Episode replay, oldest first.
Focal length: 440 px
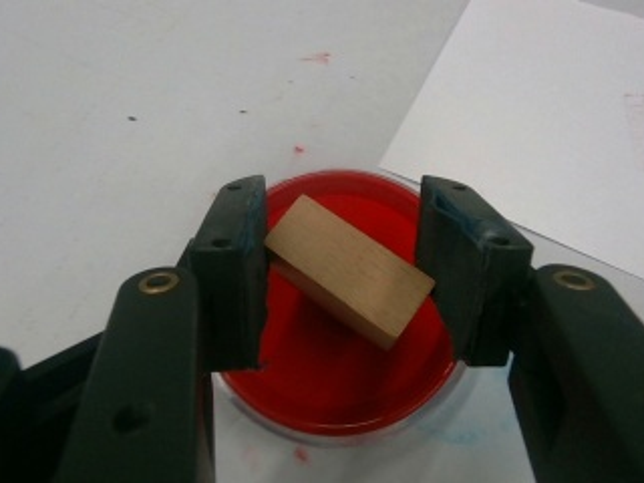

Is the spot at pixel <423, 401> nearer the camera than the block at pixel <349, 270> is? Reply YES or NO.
NO
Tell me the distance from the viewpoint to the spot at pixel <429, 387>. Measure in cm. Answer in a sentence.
The spot at pixel <429, 387> sits about 11.0 centimeters away.
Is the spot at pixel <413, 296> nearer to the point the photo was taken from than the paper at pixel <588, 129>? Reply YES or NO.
YES
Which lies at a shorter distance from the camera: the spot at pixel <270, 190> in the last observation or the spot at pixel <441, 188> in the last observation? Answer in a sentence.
That would be the spot at pixel <441, 188> in the last observation.
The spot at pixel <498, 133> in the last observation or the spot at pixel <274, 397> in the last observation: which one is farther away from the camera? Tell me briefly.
Farther: the spot at pixel <498, 133> in the last observation
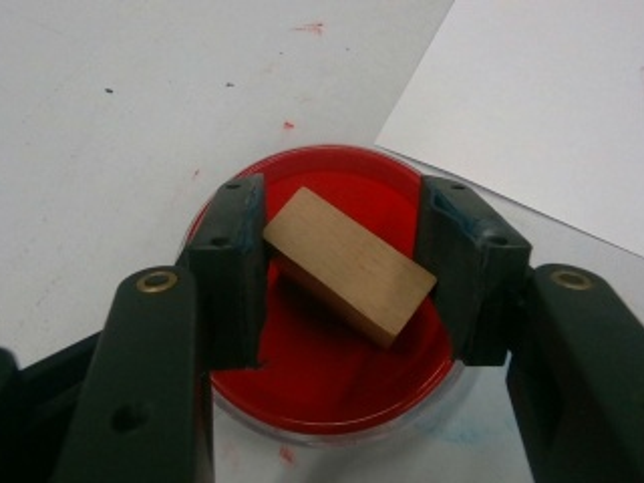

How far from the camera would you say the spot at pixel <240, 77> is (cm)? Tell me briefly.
15.3 centimeters or so.
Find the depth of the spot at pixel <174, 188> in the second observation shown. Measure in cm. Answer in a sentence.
Its depth is about 13.9 centimeters.
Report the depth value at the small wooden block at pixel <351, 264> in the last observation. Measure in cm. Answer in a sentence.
Its depth is about 8.8 centimeters.
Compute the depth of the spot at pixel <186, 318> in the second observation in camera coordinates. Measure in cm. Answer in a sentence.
I'd say 6.4 centimeters.
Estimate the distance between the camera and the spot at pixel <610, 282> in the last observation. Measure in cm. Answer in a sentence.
The camera is 12.1 centimeters from the spot at pixel <610, 282> in the last observation.
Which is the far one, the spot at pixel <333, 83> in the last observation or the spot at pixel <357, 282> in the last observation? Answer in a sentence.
My answer is the spot at pixel <333, 83> in the last observation.
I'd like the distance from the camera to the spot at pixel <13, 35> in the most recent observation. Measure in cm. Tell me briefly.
16.8 centimeters, roughly.
